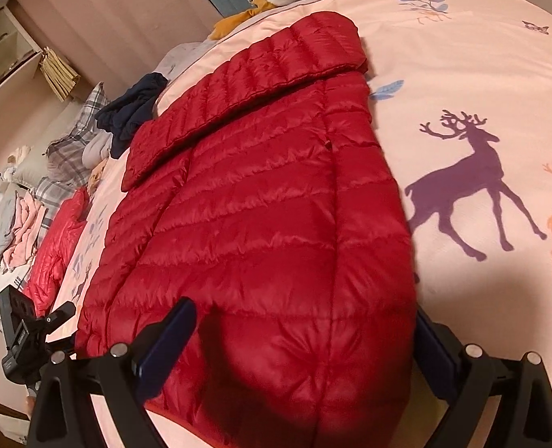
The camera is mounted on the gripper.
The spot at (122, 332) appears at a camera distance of 14.3 cm.
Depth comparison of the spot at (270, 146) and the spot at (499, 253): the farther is the spot at (270, 146).
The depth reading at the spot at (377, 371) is 7.4 cm.
